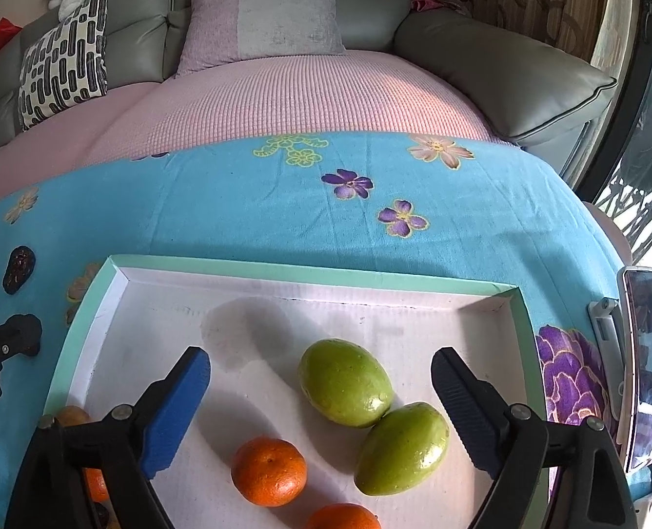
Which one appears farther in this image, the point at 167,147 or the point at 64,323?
the point at 167,147

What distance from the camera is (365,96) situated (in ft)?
1.327

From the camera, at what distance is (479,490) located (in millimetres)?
117

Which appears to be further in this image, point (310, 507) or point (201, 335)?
point (201, 335)

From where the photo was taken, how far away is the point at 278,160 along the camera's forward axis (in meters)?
0.298

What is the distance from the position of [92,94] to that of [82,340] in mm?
841

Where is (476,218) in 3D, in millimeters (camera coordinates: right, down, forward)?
(138, -42, 247)

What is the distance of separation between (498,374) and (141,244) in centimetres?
30.0

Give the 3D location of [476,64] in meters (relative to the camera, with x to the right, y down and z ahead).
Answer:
(0.294, -0.389, 0.431)

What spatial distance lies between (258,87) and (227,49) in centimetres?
25.7

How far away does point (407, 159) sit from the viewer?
0.303 meters

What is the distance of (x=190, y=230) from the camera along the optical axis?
0.779 ft

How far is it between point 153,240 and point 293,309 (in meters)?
0.147

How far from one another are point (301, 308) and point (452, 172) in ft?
0.738

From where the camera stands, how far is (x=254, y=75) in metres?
0.467

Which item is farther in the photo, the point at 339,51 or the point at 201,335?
the point at 339,51

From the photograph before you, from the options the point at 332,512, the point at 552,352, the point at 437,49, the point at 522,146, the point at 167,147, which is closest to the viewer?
the point at 332,512

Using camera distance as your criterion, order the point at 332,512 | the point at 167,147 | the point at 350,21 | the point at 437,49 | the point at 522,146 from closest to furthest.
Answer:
the point at 332,512 < the point at 167,147 < the point at 522,146 < the point at 437,49 < the point at 350,21

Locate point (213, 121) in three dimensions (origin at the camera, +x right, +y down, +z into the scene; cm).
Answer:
(-16.3, -21.1, 37.8)

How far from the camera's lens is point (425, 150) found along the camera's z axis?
31.8 centimetres

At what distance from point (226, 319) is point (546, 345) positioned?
8.95 inches

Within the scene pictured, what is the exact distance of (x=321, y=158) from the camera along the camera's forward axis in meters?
0.299

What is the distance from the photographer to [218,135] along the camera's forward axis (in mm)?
367
